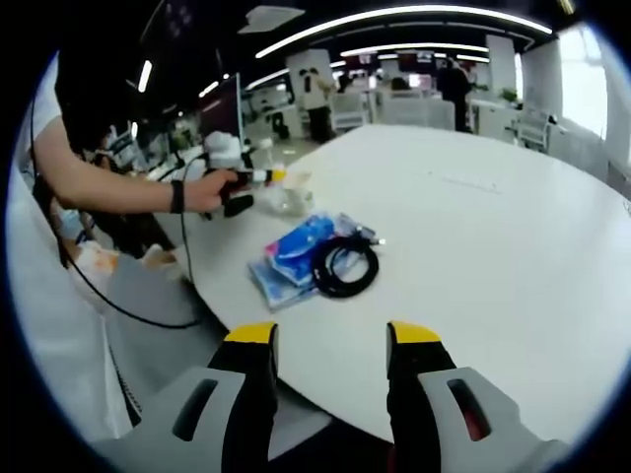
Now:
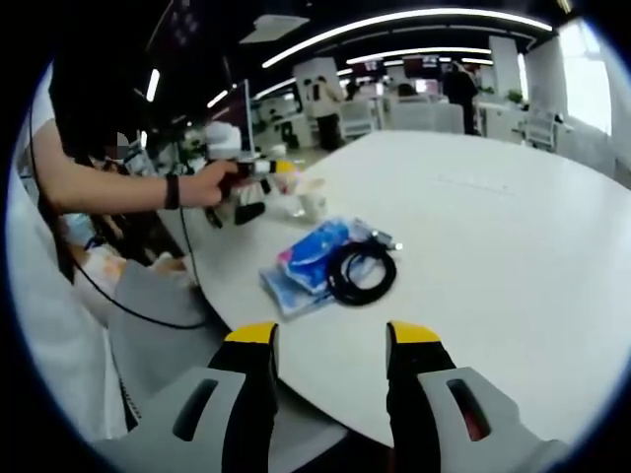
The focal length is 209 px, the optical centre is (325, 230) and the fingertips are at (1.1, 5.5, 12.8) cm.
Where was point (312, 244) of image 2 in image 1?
[298, 238]
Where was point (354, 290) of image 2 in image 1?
[337, 283]
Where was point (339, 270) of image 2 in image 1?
[324, 264]
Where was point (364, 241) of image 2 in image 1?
[349, 236]
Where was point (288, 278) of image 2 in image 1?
[274, 271]
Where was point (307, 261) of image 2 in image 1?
[292, 255]
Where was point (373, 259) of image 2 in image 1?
[356, 253]
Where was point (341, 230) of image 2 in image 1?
[327, 224]
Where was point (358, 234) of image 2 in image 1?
[343, 228]
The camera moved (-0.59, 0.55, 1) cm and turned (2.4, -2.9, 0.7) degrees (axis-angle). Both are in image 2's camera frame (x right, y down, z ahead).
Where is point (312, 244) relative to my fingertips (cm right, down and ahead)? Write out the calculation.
In image 1: (298, 238)
Lens distortion: small
Without the rotation = (298, 238) rotated by (-2.4, 2.9, -0.7) degrees = (309, 247)
Shift in x = 309 - 312 = -3 px, too small to triangulate
Depth by eye ≈ 36.3 cm
Right of the camera = (x - centre x) * depth / focal length = (312 - 325) * 36.3 / 209 = -2.3 cm
Down from the camera = (y - centre y) * depth / focal length = (244 - 230) * 36.3 / 209 = 2.4 cm
Offset = (right, down, depth) - fingertips = (-2.3, 2.4, 36.3) - (1.1, 5.5, 12.8) = (-3.4, -3.1, 23.5) cm
Is that point where the fingertips would close? no
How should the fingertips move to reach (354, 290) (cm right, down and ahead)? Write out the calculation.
In image 1: (337, 283)
Lens distortion: small
Without the rotation = (337, 283) rotated by (-2.4, 2.9, -0.7) degrees = (349, 292)
Shift in x = 349 - 354 = -5 px, too small to triangulate
Depth by eye ≈ 28.5 cm
Right of the camera ≈ 4.1 cm
Down from the camera ≈ 8.4 cm
Offset = (right, down, depth) - fingertips = (4.1, 8.4, 28.5) - (1.1, 5.5, 12.8) = (3.0, 2.9, 15.7) cm
Is that point where the fingertips would close? no
